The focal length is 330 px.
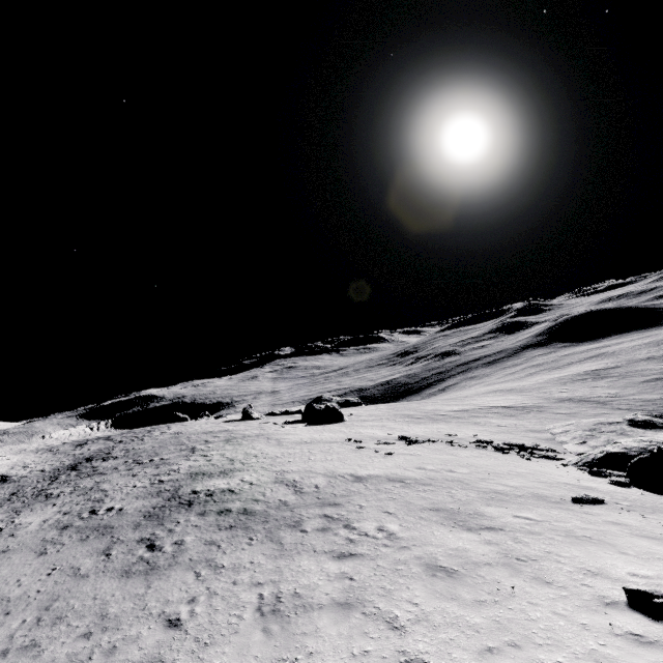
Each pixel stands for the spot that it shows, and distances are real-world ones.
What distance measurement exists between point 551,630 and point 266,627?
5.53 metres

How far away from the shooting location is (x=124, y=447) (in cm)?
3972

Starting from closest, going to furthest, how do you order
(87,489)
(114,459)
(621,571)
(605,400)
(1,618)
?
(621,571) → (1,618) → (87,489) → (114,459) → (605,400)

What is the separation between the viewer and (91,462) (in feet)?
114

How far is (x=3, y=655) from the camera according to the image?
791 cm

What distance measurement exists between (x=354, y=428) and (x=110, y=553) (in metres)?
26.8

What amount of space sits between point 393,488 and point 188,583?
8.73m

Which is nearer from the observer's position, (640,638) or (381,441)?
(640,638)

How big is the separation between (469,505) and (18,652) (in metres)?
13.4

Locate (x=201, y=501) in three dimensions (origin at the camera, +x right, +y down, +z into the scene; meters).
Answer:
(-6.45, 8.45, 16.44)

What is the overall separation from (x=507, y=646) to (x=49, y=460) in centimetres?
5596

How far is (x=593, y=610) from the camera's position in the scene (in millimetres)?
6133

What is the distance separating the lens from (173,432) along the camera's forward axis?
141ft

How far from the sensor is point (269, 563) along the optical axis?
9.84 meters

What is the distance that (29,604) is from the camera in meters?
10.0

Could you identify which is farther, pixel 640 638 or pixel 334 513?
pixel 334 513

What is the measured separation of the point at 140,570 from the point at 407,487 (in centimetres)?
1052

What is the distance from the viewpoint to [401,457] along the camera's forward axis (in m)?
21.2

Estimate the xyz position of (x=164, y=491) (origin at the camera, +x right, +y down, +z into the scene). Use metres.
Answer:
(-9.73, 9.31, 19.28)

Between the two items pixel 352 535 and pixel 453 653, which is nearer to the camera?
pixel 453 653

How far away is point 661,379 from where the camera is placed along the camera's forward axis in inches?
1918

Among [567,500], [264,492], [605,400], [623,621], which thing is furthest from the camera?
[605,400]

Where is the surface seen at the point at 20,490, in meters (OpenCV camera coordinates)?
(-27.23, 13.91, 29.00)
